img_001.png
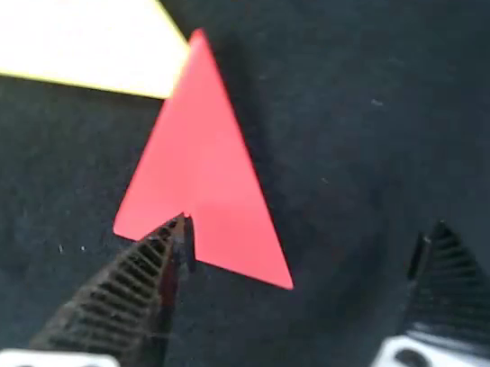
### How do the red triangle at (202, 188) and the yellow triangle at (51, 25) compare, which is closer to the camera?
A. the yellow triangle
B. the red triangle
A

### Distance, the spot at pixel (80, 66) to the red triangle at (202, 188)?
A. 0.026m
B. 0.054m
B

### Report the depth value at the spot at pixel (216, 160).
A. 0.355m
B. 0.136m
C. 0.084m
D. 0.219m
B

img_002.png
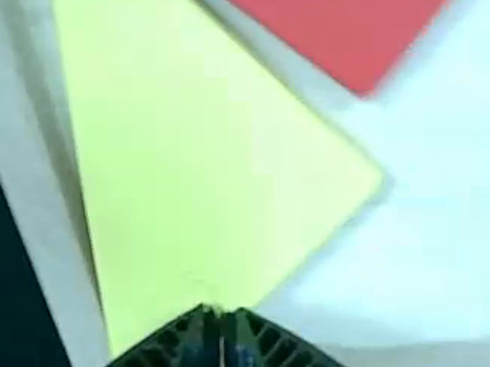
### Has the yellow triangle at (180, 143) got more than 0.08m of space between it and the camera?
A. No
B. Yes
B

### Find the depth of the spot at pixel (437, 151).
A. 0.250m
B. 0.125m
B

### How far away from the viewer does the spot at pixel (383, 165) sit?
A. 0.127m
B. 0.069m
A

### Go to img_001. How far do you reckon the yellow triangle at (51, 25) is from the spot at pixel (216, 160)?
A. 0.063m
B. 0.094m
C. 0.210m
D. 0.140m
A

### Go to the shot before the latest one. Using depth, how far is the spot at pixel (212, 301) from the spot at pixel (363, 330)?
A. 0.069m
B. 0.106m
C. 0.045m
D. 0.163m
A

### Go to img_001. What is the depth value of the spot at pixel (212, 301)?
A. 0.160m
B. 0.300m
A

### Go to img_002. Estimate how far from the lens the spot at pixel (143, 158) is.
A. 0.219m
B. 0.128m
B

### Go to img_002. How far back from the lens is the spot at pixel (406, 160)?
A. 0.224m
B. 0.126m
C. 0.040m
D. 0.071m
B

